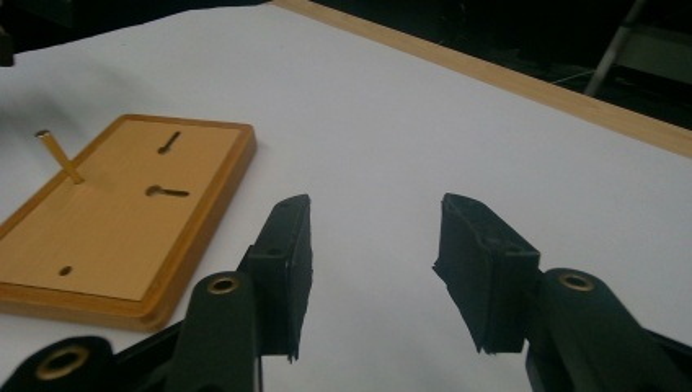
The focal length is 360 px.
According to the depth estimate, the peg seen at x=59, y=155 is 227 mm from the camera.
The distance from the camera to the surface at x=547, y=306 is 64 mm.
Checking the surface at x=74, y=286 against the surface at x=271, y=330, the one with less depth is the surface at x=271, y=330.
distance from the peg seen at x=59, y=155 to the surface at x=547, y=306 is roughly 278 mm
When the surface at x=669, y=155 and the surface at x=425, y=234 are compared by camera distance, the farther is the surface at x=669, y=155.
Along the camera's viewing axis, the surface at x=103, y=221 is 217 mm out.
